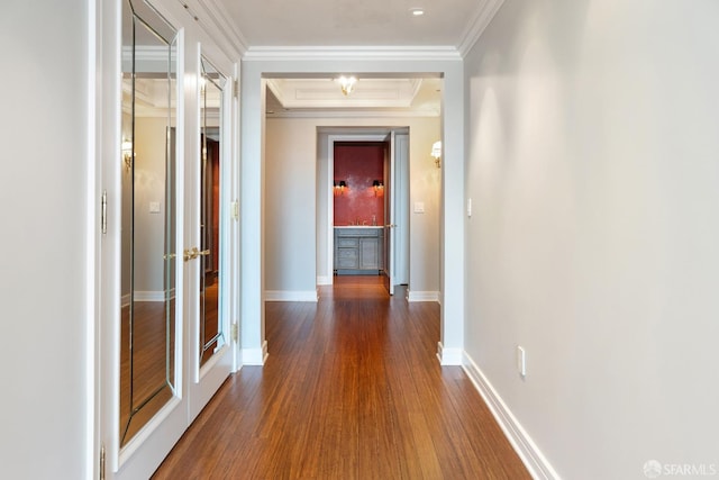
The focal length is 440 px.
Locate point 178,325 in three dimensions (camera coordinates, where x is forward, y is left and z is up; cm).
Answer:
(210, 86, -41)

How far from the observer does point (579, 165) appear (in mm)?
1473

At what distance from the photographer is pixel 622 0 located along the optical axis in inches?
47.7

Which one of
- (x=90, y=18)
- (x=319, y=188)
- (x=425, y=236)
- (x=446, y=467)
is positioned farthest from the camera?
(x=319, y=188)

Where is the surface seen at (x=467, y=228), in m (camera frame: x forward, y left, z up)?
(3.10, -0.76, 0.08)

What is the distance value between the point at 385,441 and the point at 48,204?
1.73 m

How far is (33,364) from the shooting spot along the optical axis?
114cm

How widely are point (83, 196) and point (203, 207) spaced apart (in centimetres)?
113

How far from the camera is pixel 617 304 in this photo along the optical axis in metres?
1.25

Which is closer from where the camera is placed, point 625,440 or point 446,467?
point 625,440

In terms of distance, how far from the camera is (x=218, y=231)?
280cm

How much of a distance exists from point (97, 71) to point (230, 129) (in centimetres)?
157

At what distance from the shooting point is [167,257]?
6.61 feet

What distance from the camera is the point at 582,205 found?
145cm

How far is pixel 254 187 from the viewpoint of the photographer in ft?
10.5

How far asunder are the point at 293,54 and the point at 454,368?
2.56 m

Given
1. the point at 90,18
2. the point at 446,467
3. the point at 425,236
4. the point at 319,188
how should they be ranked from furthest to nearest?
1. the point at 319,188
2. the point at 425,236
3. the point at 446,467
4. the point at 90,18

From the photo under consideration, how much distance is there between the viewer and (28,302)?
112 centimetres

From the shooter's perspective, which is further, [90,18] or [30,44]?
[90,18]

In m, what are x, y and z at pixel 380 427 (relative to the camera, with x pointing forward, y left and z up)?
(2.28, -0.11, -0.97)

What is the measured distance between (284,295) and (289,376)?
9.05 feet

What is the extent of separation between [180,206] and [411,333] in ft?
8.83
